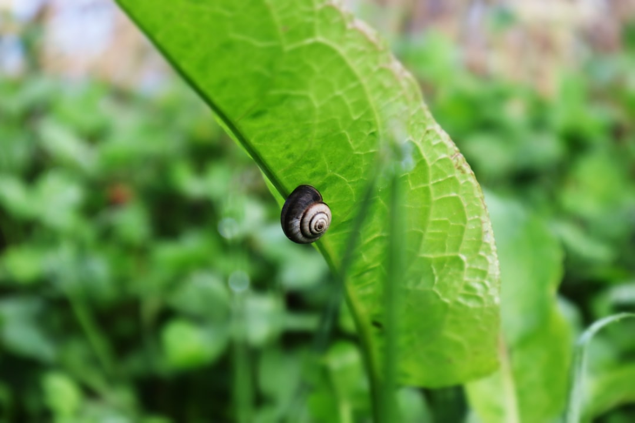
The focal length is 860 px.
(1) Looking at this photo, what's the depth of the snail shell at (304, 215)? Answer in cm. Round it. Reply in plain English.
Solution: From the viewpoint of this photo, the snail shell at (304, 215) is 21cm away.
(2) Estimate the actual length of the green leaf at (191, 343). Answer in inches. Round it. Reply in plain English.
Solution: Measured end to end, the green leaf at (191, 343) is approximately 1in.
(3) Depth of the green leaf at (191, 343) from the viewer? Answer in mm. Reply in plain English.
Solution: From the viewpoint of this photo, the green leaf at (191, 343) is 328mm away.
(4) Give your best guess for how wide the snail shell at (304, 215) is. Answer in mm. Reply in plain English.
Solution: A gripper closing on the snail shell at (304, 215) needs an opening of about 12mm.
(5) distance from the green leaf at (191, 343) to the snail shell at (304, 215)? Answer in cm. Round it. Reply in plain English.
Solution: The distance from the green leaf at (191, 343) to the snail shell at (304, 215) is 13cm.
